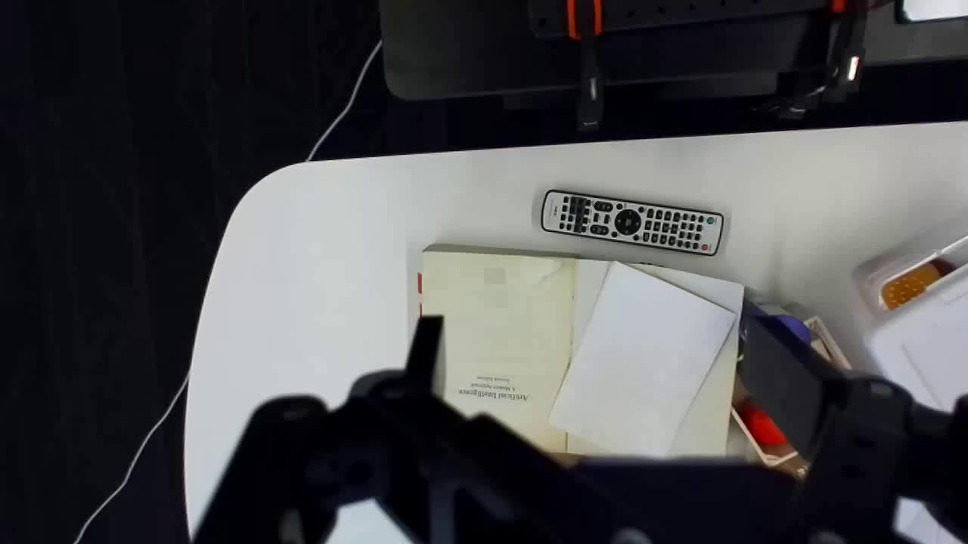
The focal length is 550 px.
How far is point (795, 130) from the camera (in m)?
0.622
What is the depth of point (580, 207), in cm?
65.0
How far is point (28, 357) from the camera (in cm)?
199.7
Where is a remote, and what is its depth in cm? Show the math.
Location: (653, 225)
Edge pixels: (542, 208), (720, 235)
Span in the image = √((720 − 542)² + (235 − 208)²) = 180 px
Actual span ≈ 20.6 cm
Distance from the camera = focal length × actual span / span in the image = 550 × 20.6 / 180 = 62.9 cm
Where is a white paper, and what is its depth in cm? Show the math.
Location: (656, 331)
Edge pixels: (604, 449), (675, 287)
Span in the image = √((675 − 604)² + (449 − 287)²) = 177 px
Actual span ≈ 21.1 cm
Distance from the camera = focal length × actual span / span in the image = 550 × 21.1 / 177 = 65.6 cm
